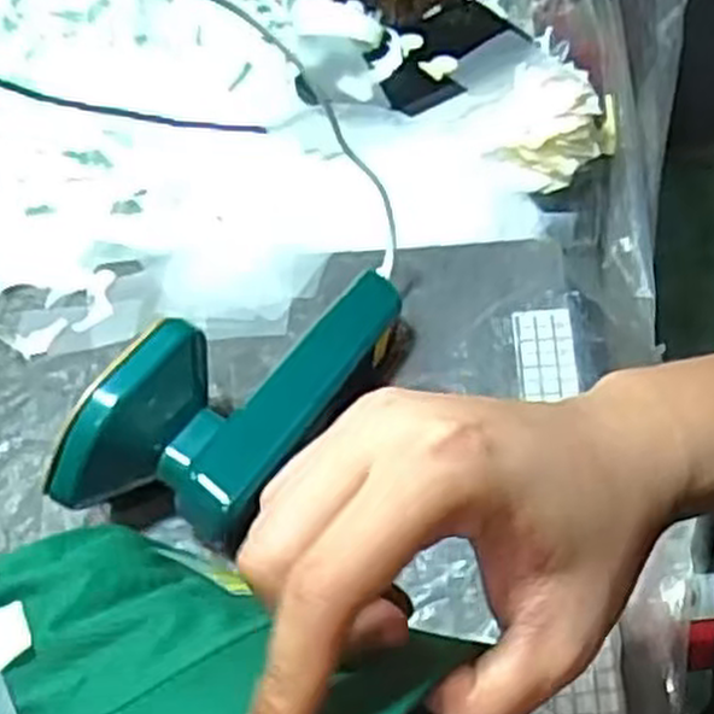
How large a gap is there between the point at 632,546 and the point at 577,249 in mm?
360

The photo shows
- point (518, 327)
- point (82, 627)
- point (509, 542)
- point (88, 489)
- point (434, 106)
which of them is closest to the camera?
point (509, 542)

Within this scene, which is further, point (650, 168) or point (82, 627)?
point (650, 168)

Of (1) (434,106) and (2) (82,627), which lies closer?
(2) (82,627)

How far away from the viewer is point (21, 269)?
603 millimetres

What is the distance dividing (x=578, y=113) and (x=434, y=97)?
0.120 metres

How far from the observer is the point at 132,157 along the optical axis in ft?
2.070

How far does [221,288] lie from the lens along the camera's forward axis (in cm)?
56.8

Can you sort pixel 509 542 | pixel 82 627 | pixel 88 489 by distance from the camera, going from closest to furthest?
1. pixel 509 542
2. pixel 82 627
3. pixel 88 489

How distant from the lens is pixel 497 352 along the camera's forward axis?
508 mm

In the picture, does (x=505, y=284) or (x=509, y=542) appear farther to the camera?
(x=505, y=284)

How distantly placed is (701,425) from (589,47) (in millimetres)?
467

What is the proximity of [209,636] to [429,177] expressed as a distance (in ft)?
1.346

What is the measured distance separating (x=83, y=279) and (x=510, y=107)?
0.279 m

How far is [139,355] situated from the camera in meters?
0.439

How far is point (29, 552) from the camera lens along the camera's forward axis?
0.294 m

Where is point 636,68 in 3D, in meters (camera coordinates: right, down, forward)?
(0.204, -0.207, 0.682)

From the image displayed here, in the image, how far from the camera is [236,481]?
16.85 inches

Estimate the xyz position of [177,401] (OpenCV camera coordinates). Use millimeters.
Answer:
(-79, 22, 450)

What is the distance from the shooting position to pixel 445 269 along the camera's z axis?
1.837ft

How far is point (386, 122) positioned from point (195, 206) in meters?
0.136

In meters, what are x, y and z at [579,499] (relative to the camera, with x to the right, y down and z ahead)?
(0.059, 0.038, 0.238)

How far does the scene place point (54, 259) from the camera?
0.600m
